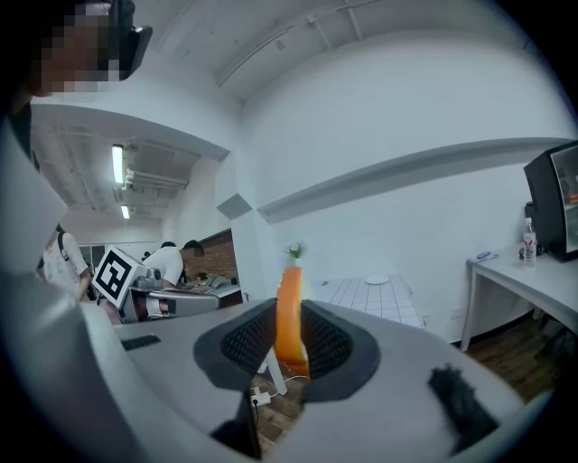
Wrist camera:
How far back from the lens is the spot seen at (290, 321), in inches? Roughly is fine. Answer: 4 inches
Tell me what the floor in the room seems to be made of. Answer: The floor seems to be made of brown wood or wood-look planks.
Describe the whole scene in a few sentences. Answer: A wrist or hand-held camera looks out over a pale table in a bright, white-walled room, with dark gripper fingers holding an orange and whitish object in front. Beyond it are a white table with a grid pattern and some greenery near the wall, while a desk with a bottle and a dark cabinet stands on the right. On the left, robotic equipment with a black-and-white square marker can be seen under ceiling lights.
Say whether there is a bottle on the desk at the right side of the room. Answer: Yes, a bottle is standing on the desk at the right.
